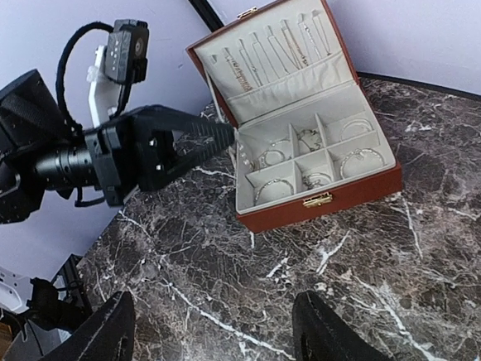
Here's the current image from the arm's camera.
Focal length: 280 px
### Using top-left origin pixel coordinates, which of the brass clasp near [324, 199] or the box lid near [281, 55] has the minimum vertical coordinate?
the box lid

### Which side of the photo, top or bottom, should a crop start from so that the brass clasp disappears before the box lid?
bottom

